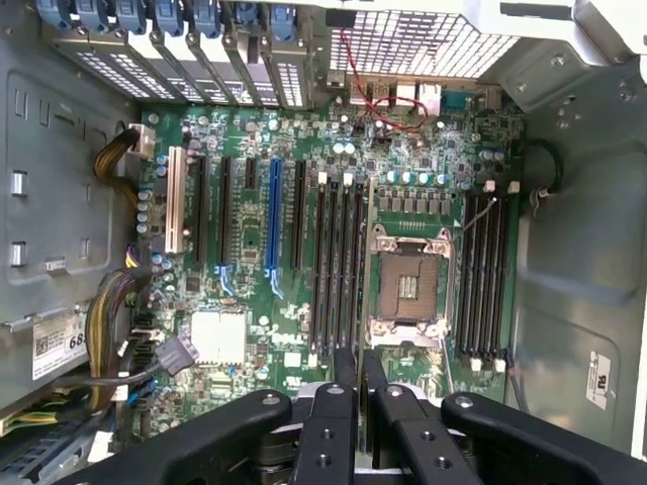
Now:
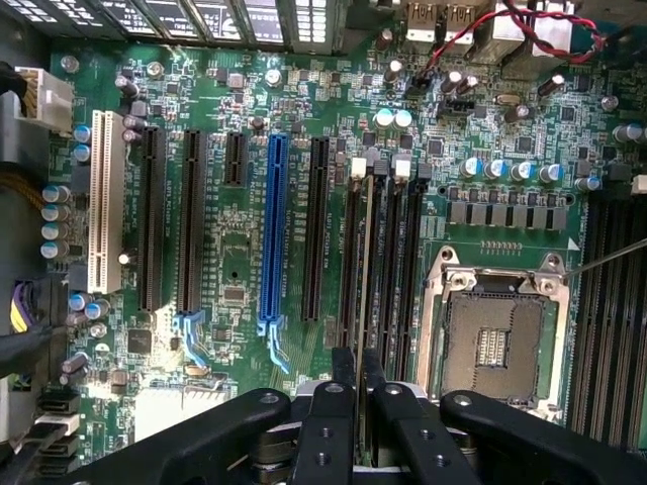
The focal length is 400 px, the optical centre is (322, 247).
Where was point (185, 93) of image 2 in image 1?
[220, 134]
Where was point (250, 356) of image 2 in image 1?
[260, 293]
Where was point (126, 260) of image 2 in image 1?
[187, 233]
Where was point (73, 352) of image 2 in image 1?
[152, 290]
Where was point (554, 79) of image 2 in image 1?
[438, 124]
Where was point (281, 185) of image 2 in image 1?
[278, 188]
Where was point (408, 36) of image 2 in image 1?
[351, 101]
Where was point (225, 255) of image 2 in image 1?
[245, 231]
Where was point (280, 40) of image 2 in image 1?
[276, 103]
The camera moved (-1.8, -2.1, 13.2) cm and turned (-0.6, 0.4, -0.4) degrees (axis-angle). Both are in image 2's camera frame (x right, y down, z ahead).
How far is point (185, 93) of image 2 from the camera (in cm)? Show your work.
Same point in image 1: (220, 134)
Lens distortion: small
Without the rotation = (220, 134) rotated by (0.6, -0.4, 0.4) degrees = (218, 129)
Shift in y = 129 - 93 = 36 px
Pixels from centre = 129 - 247 = -118 px
Depth = (focal length × move down - pixels from centre × move ahead) / shift = (400 × (-2.1) - (-118) × 13.2) / 36 = (-840 - (-1557.6)) / 36 = 717.6 / 36 = 19.9 cm
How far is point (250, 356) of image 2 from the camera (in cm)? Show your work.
Same point in image 1: (260, 293)
Lens distortion: small
Without the rotation = (260, 293) rotated by (0.6, -0.4, 0.4) degrees = (257, 288)
Shift in y = 288 - 356 = -68 px
Pixels from centre = 288 - 247 = 41 px
Depth = (focal length × move down - pixels from centre × move ahead) / shift = (400 × (-2.1) - 41 × 13.2) / (-68) = (-840 - 541.2) / (-68) = -1381.2 / (-68) = 20.3 cm
